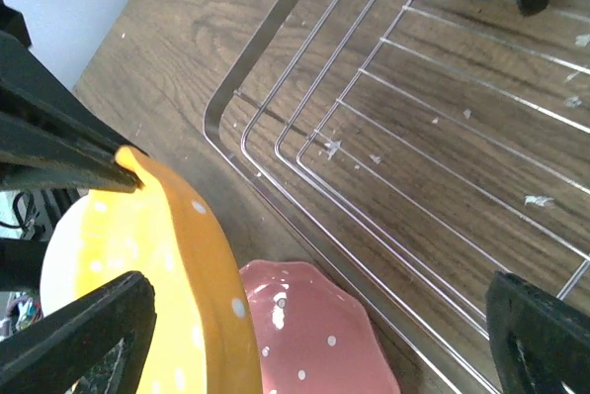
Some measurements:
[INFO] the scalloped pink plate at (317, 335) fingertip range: 20 centimetres.
